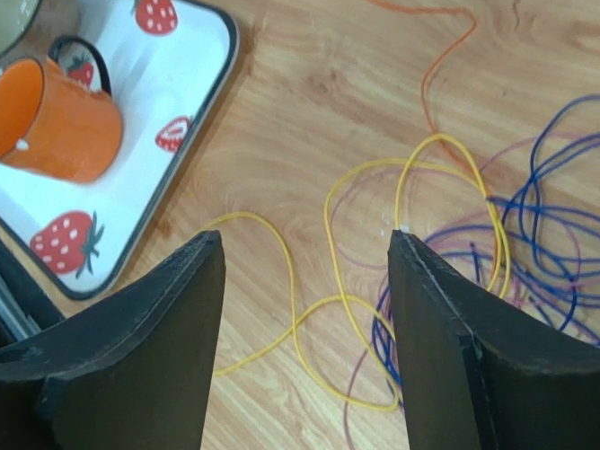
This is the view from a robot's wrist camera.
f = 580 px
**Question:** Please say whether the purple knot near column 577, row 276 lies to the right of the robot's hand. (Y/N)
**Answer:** Y

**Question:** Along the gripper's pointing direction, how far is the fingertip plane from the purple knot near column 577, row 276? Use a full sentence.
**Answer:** Ignoring sideways offset, the purple knot near column 577, row 276 is ahead of the fingertips along the approach axis by 0.070 m.

